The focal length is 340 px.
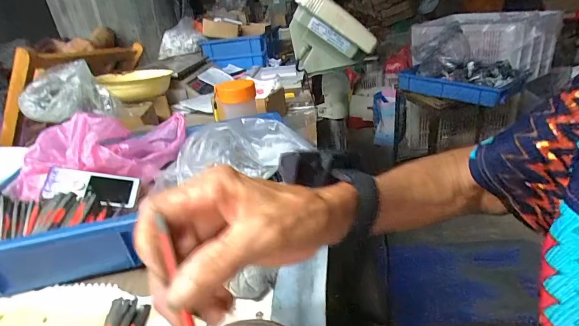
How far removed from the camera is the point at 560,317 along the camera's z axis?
0.204 meters

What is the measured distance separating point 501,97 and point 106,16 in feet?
4.806

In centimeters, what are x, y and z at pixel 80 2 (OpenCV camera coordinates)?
(-74.4, -57.3, 120.4)

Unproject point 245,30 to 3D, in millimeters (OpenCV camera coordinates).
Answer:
(-203, -610, 1554)

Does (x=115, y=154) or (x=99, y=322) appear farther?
(x=115, y=154)

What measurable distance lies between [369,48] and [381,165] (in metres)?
1.377

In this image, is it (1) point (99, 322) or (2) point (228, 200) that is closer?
(2) point (228, 200)

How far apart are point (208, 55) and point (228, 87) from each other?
2.979ft

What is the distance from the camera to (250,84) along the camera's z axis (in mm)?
629

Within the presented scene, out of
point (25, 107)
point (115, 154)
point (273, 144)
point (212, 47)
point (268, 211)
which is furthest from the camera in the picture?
point (212, 47)

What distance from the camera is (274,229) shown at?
0.175m

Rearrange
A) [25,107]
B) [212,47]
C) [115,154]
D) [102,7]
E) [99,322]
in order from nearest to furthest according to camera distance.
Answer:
[99,322]
[115,154]
[25,107]
[102,7]
[212,47]

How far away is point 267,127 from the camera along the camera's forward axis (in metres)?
0.473

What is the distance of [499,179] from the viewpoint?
276 millimetres

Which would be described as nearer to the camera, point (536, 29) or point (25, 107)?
point (25, 107)

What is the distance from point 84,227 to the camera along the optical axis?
351 mm

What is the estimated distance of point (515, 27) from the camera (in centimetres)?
155.0

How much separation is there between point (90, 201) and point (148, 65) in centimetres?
102.7

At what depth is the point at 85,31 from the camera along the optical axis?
4.138 ft

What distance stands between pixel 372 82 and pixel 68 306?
2270 millimetres

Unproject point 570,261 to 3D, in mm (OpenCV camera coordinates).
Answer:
(167, 58, 200)

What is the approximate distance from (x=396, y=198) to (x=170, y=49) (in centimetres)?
135.8

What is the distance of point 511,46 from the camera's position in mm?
1544
